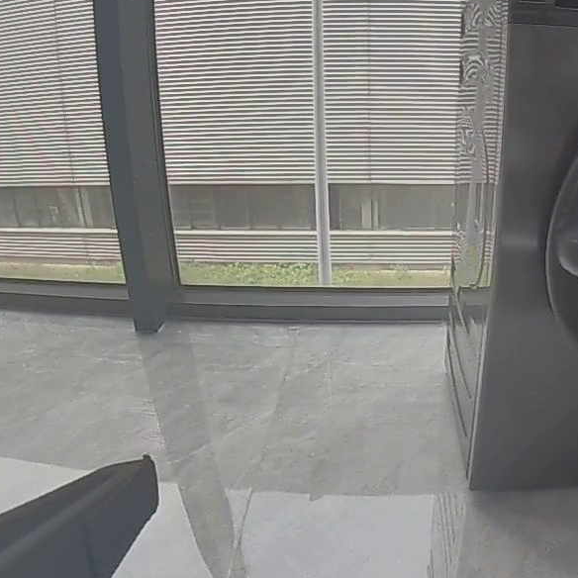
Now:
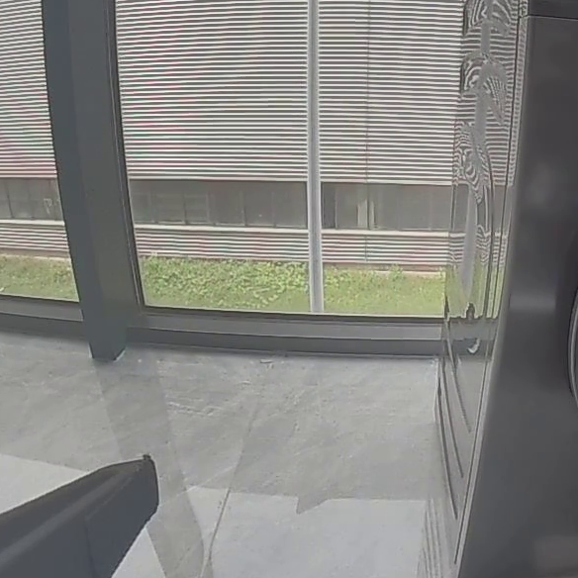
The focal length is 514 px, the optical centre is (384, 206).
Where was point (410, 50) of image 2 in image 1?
[411, 49]
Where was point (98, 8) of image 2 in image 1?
[141, 9]
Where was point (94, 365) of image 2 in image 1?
[137, 336]
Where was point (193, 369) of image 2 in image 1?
[228, 337]
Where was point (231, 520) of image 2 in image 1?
[272, 454]
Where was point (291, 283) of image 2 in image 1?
[314, 259]
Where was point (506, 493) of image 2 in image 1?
[507, 406]
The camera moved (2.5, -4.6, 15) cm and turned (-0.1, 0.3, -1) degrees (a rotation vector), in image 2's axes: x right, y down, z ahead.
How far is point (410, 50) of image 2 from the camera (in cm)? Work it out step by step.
Match in image 1: (411, 49)
Lens distortion: small
Without the rotation = (411, 49) rotated by (0.1, -0.3, 1) degrees = (411, 49)
Parallax in x = 411 − 410 = 1 px, too small to triangulate
Depth ≈ 101.4 cm
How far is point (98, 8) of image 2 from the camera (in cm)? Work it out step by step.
Match in image 1: (141, 9)
Lens distortion: too large to triangulate
Depth ≈ 92.7 cm
